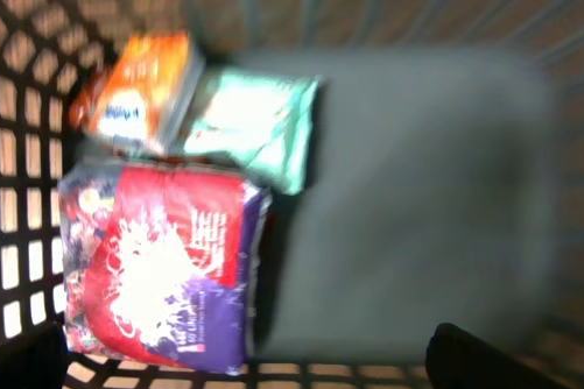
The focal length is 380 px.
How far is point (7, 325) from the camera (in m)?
0.228
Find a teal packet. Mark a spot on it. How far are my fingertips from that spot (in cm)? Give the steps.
Where the fingertips would meet: at (241, 344), depth ≈ 9.5 cm
Teal packet: at (247, 121), depth ≈ 26.4 cm
Ahead = object depth - fingertip depth = 26.4 - 9.5 = 16.9 cm
Right of the fingertips ≈ 0.2 cm
Down from the fingertips ≈ -9.6 cm
Distance = √(ahead² + right² + down²) = √(16.9² + 0.2² + (-9.6)²) = 19.4 cm
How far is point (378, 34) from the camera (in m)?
0.257
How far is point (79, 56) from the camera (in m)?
0.258
